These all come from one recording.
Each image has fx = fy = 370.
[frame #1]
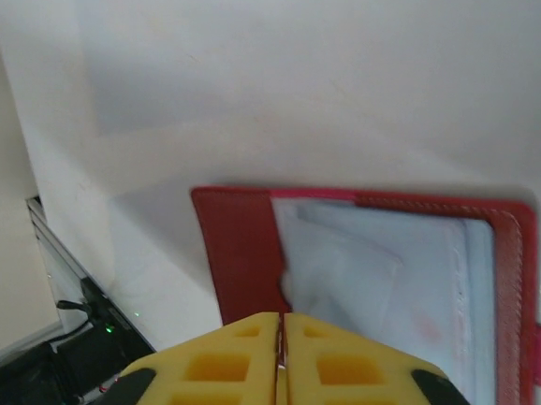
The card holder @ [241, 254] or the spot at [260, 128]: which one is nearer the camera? The spot at [260, 128], I think.
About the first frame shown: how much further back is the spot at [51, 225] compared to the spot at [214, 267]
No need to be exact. The gap is 319 mm.
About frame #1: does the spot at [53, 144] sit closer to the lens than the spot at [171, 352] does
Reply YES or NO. NO.
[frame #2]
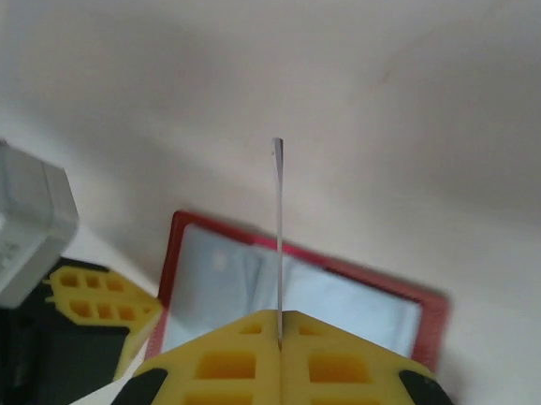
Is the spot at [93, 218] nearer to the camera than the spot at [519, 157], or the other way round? It looks like the spot at [519, 157] is nearer.
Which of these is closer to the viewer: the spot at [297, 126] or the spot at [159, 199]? The spot at [297, 126], by the look of it.
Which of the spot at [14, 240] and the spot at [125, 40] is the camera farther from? The spot at [125, 40], it's more distant.
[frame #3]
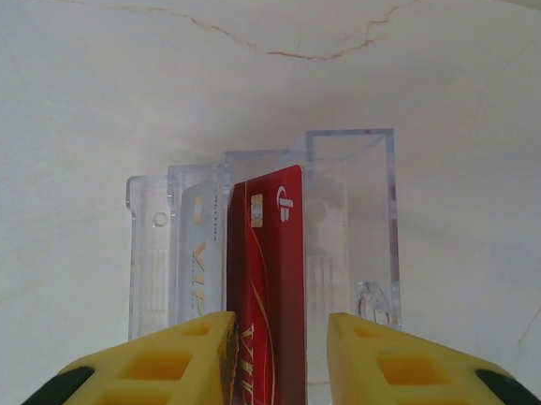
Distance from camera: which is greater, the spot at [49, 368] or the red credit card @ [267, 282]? That's the spot at [49, 368].
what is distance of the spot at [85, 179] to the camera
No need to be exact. I'd say 194 mm.
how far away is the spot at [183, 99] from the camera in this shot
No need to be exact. Approximately 199 mm.
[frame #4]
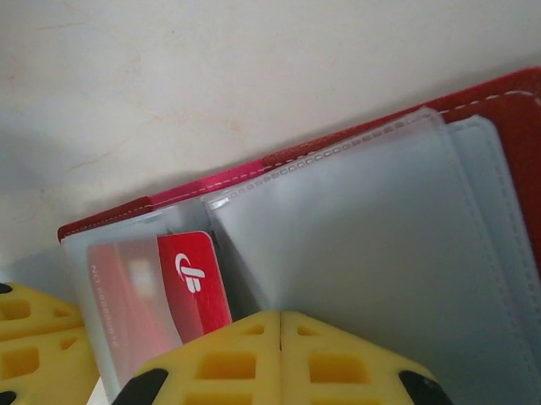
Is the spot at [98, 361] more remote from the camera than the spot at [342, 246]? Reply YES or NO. YES.
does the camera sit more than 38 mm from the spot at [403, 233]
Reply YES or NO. YES.
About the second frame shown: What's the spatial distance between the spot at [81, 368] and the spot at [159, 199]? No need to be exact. Somewhere around 106 mm.
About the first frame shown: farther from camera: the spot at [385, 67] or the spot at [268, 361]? the spot at [385, 67]
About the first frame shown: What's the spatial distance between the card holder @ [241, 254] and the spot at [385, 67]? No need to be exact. They're about 126 mm apart.
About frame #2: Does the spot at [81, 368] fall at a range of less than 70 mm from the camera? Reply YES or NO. NO.
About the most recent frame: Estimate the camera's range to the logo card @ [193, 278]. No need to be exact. Close to 94 mm.
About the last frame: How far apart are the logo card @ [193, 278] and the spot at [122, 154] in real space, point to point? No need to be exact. It comes to 52 mm.
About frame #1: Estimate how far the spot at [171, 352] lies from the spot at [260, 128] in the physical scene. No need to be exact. Looks like 118 mm.
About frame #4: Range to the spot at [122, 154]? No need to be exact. Roughly 119 mm.
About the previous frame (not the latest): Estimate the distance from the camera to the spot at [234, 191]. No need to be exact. 136 mm, roughly.
